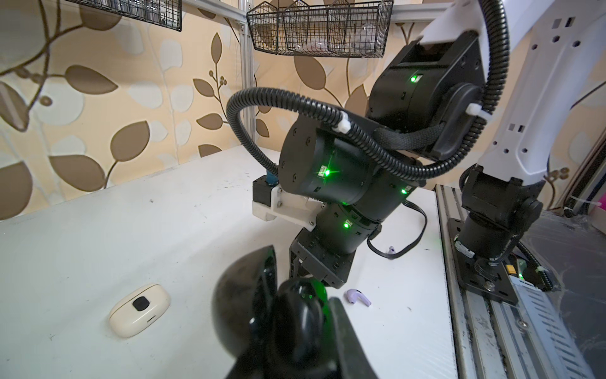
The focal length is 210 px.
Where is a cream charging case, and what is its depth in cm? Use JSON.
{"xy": [139, 309], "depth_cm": 23.2}
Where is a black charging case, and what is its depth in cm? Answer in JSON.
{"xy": [242, 302], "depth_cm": 6.2}
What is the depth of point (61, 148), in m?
0.44
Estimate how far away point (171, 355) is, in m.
0.22
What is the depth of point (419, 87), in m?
0.16
